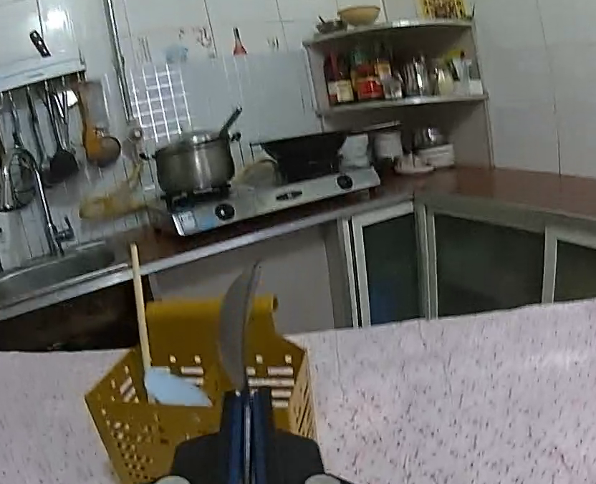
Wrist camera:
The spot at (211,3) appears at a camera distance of 1.6 metres.
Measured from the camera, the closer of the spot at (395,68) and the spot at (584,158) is the spot at (584,158).
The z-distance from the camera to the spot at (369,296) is 1.5 metres.
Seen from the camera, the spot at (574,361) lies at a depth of 0.4 metres.
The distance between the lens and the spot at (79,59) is 1.3 metres.
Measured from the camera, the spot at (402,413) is 0.4 metres away.
